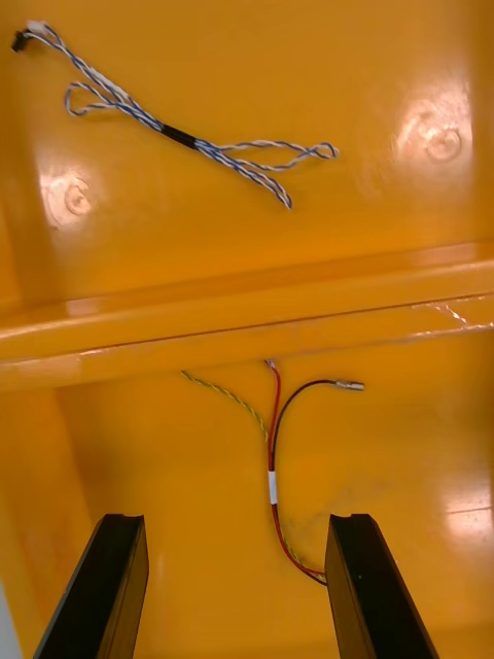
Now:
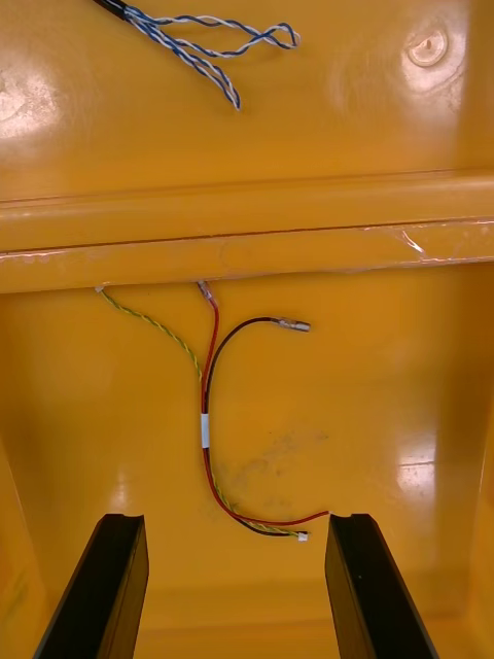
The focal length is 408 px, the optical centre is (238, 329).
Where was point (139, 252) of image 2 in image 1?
[228, 339]
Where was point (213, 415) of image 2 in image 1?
[280, 471]
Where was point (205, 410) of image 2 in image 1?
[272, 468]
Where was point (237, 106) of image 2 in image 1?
[289, 206]
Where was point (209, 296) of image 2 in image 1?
[272, 364]
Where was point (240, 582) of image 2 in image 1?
[312, 639]
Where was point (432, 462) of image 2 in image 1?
[490, 507]
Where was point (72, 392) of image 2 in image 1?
[151, 458]
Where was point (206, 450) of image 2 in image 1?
[274, 506]
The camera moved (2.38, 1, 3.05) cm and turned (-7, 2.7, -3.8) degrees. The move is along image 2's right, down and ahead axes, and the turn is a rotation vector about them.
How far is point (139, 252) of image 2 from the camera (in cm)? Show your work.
Match in image 1: (228, 339)
Lens distortion: small
With the camera's turn undone = (228, 339) rotated by (7, -2.7, 3.8) degrees = (210, 288)
Parallax in x = 210 − 139 = 71 px
Pixels from centre = 210 − 238 = -28 px
Depth = (focal length × move right − pixels from centre × move ahead) ÷ parallax = (408 × 2.38 − (-28) × 3.05) ÷ 71 = (971.04 − (-85.4)) ÷ 71 = 1056.44 ÷ 71 = 14.9 cm
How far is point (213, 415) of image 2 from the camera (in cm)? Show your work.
Match in image 1: (280, 471)
Lens distortion: small
With the camera's turn undone = (280, 471) rotated by (7, -2.7, 3.8) degrees = (252, 419)
Parallax in x = 252 − 213 = 39 px
Pixels from centre = 252 − 238 = 14 px
Depth = (focal length × move right − pixels from centre × move ahead) ÷ parallax = (408 × 2.38 − 14 × 3.05) ÷ 39 = (971.04 − 42.7) ÷ 39 = 928.34 ÷ 39 = 23.8 cm
